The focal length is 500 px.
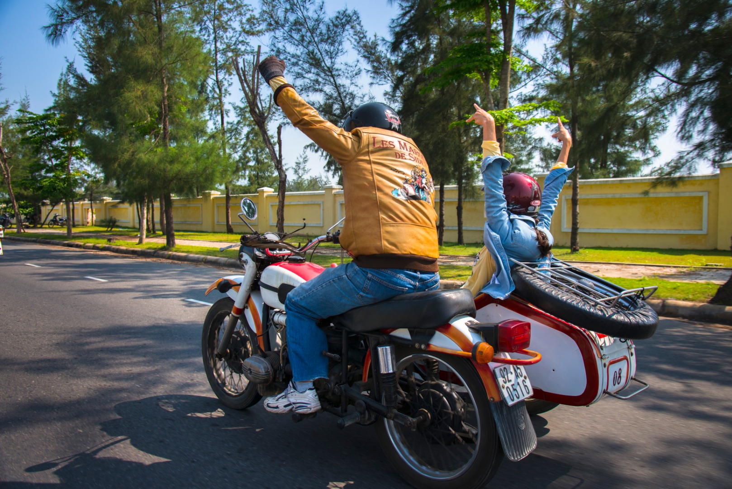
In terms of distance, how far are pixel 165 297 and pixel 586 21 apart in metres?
7.82

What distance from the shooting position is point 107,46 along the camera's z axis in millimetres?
18438

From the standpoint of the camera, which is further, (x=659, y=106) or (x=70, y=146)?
(x=70, y=146)

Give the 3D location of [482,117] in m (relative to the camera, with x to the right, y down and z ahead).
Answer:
(0.66, -0.72, 2.86)

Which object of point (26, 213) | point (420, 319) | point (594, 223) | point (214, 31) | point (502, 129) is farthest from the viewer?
point (26, 213)

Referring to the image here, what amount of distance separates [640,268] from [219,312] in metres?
9.78

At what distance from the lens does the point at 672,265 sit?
36.6 feet

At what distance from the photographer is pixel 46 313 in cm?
684

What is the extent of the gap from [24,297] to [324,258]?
6515 mm

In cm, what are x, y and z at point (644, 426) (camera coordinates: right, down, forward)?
(182, 119, 329)

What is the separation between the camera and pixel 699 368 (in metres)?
4.46

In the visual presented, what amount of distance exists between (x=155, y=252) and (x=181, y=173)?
10.8 ft

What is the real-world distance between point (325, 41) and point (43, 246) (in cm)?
1419

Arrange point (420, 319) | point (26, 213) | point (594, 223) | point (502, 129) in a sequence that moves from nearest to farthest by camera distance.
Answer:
point (420, 319) < point (502, 129) < point (594, 223) < point (26, 213)

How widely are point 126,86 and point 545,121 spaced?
1433 centimetres

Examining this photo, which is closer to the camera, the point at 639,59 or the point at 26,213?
the point at 639,59

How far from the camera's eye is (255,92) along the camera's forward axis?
15984 millimetres

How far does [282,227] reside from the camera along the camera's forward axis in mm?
15641

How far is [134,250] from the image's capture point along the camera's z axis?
17.7 meters

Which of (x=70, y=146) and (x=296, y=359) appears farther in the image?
(x=70, y=146)

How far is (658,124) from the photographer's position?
7348mm

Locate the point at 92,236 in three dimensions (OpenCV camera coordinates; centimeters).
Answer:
(-1370, -40, 2514)

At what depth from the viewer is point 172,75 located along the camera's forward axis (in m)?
18.8
